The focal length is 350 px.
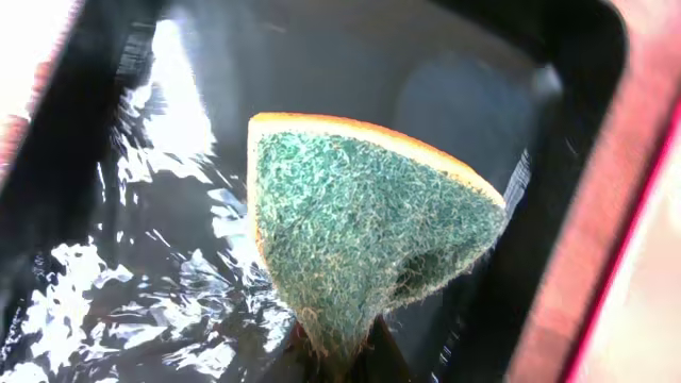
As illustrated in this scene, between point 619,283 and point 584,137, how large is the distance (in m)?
0.099

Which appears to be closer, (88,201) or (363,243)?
(363,243)

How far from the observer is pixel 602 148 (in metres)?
0.181

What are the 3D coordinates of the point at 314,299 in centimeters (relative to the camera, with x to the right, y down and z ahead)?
(-0.6, 2.3, 7.4)

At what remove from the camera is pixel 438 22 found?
0.162 metres

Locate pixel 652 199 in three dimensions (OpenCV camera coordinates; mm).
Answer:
(167, 4, 184)

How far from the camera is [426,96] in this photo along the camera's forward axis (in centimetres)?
16.3

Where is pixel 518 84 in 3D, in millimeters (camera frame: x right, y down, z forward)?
(87, -53, 170)

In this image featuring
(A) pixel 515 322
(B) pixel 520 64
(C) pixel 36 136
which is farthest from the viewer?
(B) pixel 520 64

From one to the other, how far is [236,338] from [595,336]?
0.186 metres

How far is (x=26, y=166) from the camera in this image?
0.368ft

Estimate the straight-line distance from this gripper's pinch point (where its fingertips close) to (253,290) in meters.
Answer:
0.071

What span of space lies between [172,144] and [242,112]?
0.106 ft

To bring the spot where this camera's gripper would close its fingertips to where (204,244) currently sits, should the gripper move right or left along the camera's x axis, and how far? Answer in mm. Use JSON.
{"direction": "left", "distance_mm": 59}

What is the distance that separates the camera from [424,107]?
163 mm

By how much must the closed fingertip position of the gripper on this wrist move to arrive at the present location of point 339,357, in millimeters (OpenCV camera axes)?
(1, -2, -29)

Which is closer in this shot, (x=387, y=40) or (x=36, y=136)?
(x=36, y=136)

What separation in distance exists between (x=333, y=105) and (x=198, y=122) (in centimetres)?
5.9

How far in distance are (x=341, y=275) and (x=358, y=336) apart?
1.3 cm

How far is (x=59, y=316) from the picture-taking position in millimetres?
142

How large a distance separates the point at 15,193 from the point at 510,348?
0.607 ft

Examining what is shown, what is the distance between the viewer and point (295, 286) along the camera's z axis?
0.075 metres

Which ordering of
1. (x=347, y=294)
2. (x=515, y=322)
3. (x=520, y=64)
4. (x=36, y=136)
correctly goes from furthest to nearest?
(x=520, y=64), (x=515, y=322), (x=36, y=136), (x=347, y=294)

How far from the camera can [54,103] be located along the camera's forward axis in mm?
114

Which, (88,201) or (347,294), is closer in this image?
(347,294)

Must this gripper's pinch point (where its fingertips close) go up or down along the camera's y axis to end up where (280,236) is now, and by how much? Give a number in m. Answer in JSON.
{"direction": "up", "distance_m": 0.024}

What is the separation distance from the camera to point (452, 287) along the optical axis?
0.546 feet
